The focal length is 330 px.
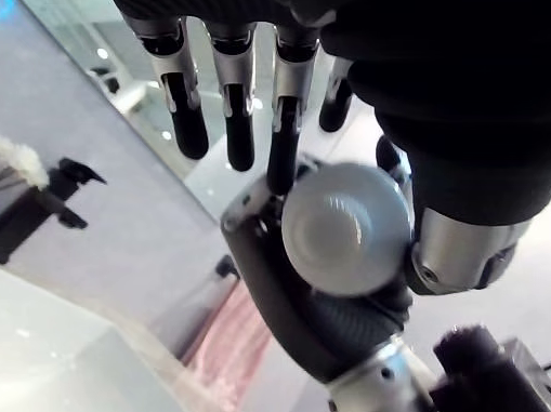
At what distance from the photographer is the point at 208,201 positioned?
0.791 metres

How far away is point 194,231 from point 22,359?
0.411 m

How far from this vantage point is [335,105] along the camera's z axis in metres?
0.166

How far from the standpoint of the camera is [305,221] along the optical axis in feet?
0.568

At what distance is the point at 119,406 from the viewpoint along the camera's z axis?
1.507 ft

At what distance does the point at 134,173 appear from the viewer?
25.01 inches

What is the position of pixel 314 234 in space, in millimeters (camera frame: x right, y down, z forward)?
(20, 15, 172)

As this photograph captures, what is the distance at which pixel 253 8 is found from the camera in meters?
0.074

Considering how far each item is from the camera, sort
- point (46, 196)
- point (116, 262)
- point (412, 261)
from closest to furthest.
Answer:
point (412, 261), point (46, 196), point (116, 262)

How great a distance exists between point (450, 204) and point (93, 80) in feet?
1.970

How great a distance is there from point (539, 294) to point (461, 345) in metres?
0.992

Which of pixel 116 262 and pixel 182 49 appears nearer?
pixel 182 49

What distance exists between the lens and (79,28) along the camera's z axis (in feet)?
1.629

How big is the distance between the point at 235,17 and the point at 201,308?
878 millimetres

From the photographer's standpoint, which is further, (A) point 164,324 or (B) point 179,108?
(A) point 164,324

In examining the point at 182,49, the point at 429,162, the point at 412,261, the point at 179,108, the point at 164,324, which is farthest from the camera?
the point at 164,324

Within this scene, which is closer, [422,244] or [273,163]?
[422,244]

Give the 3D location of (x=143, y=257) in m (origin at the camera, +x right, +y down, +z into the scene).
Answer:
(-0.284, 0.111, 0.697)

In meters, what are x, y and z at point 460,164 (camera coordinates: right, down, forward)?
(0.040, -0.009, 0.073)

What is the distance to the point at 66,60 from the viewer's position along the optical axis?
49.4 cm

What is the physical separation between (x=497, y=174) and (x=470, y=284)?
81 millimetres

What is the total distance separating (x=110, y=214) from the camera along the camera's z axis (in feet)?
2.025

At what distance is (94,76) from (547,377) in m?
0.648
